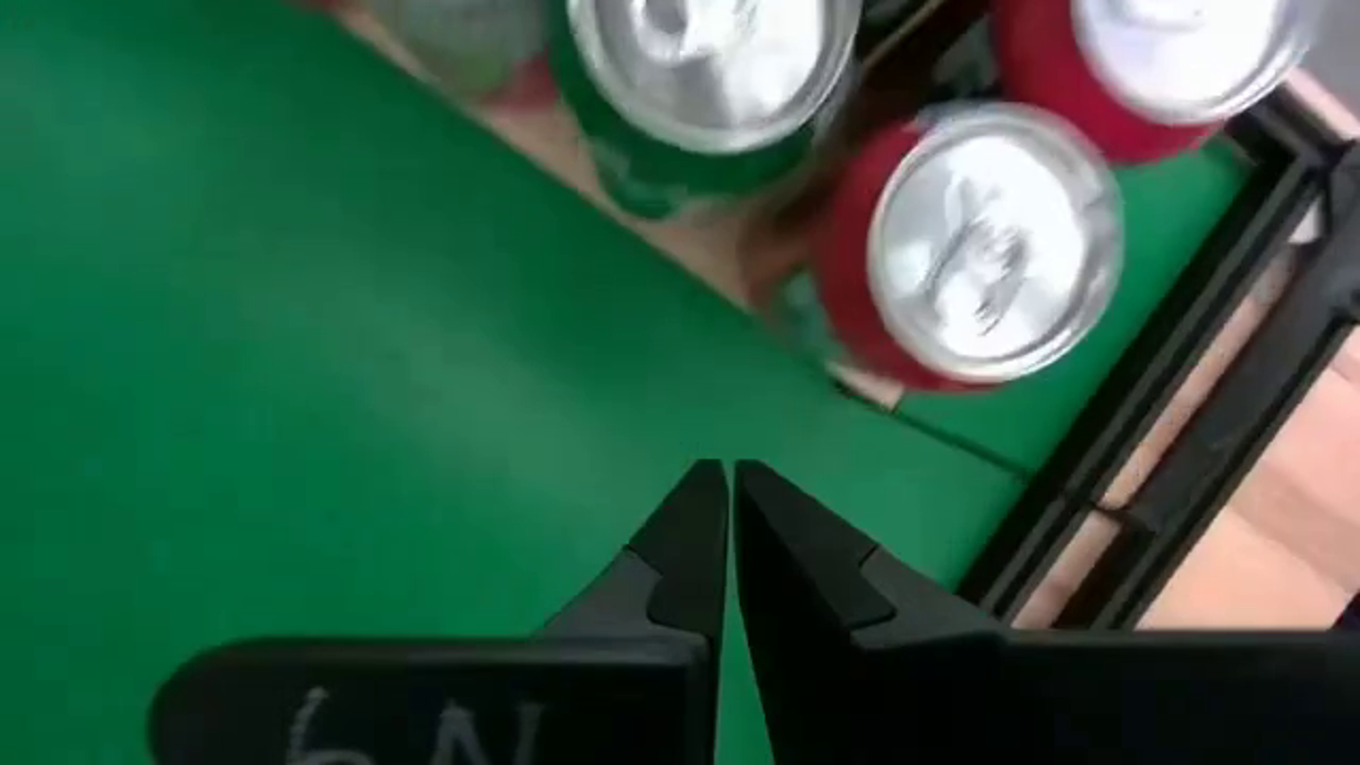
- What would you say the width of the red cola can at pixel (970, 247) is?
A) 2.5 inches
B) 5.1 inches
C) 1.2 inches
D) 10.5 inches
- A) 2.5 inches
